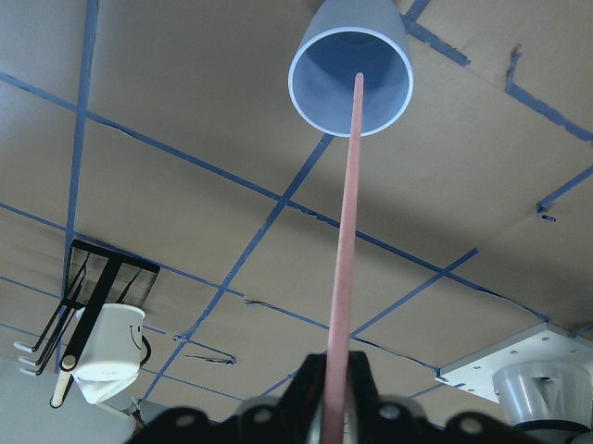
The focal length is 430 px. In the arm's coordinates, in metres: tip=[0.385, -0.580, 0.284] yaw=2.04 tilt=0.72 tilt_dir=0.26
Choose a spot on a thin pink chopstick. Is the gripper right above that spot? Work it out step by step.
Thin pink chopstick: pixel (345, 231)
Going straight down, the gripper lands at: (366, 92)
Gap right in the image ~ -0.002 m
Gap up in the image ~ 0.021 m, after correcting for the viewing angle (in raw pixels, the point is below the landing spot)
Image right, in the arm's axes = (cos(yaw), sin(yaw)) = (cos(2.04), sin(2.04)) = (-0.452, 0.892)
Image up, in the arm's axes = (-sin(yaw), cos(yaw)) = (-0.892, -0.452)
Move = gap right * image right + gap up * image up = -0.002 * (-0.452, 0.892) + 0.021 * (-0.892, -0.452) = (-0.018, -0.011) m
New position = tip + move = (0.385, -0.580) + (-0.018, -0.011) = (0.367, -0.591) m
Distance to move = sqrt((-0.018)**2 + (-0.011)**2) = 0.021 m
Lined up (within 0.02 m)? 0.021 >= 0.02, so no
